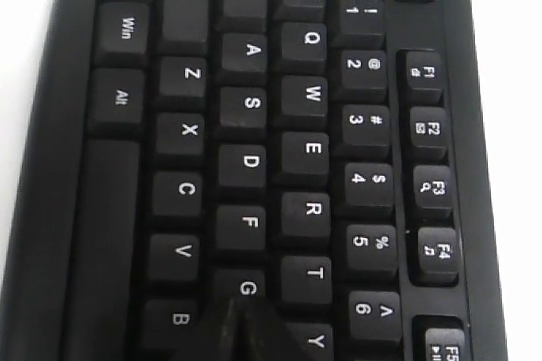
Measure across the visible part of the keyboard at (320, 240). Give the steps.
Physical size ≈ 14.4 cm
Edge pixels: (10, 240), (493, 240)
Apparent size = 493 - 10 = 483 px
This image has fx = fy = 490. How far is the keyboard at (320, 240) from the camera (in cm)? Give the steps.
Distance from the camera = focal length · physical size / apparent size = 490 · 14.4 / 483 = 14.6 cm
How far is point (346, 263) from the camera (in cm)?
14.1
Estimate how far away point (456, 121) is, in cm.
15.5
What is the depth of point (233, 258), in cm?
14.2
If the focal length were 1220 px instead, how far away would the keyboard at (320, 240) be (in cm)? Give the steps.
Distance from the camera = focal length · physical size / apparent size = 1220 · 14.4 / 483 = 36.4 cm
